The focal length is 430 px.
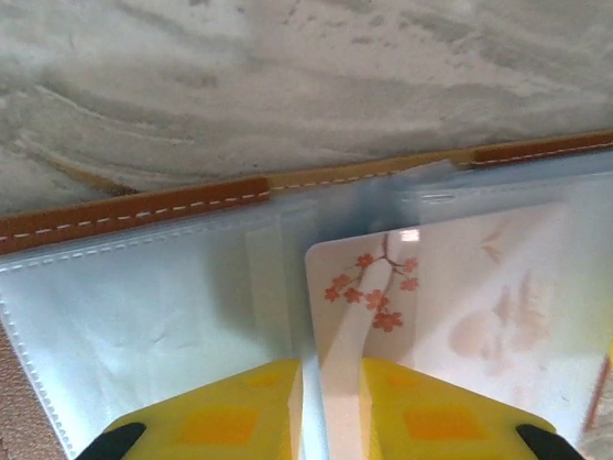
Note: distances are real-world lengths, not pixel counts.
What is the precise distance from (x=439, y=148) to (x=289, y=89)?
34mm

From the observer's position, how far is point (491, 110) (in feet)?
0.29

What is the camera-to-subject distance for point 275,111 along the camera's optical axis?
7.7 centimetres

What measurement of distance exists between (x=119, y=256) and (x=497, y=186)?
2.92 inches

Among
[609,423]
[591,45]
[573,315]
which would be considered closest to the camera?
[591,45]

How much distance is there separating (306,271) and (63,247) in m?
0.04

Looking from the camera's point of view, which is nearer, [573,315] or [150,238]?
[150,238]

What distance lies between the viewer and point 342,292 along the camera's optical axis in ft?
0.28

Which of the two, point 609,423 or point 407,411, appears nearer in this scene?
point 407,411

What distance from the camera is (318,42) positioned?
0.07 meters

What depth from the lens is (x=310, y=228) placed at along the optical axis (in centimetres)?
8.3

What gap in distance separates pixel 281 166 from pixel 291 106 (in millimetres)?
11

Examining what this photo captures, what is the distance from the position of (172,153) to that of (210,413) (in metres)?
0.04

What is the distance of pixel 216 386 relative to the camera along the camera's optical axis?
3.01 inches

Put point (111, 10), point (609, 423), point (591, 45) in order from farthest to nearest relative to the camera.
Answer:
point (609, 423), point (591, 45), point (111, 10)

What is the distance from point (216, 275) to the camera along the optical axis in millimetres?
82

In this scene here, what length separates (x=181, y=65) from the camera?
7.0 centimetres

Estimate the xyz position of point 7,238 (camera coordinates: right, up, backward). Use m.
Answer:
(-0.050, -0.001, -0.074)

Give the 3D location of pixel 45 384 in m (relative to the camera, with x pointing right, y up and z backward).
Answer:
(-0.050, -0.030, -0.085)

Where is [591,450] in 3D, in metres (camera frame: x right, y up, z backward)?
(0.110, -0.085, -0.162)

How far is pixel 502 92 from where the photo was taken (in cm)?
8.7

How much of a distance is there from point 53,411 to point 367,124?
0.08 m

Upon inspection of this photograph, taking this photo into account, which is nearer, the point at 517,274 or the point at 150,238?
the point at 150,238
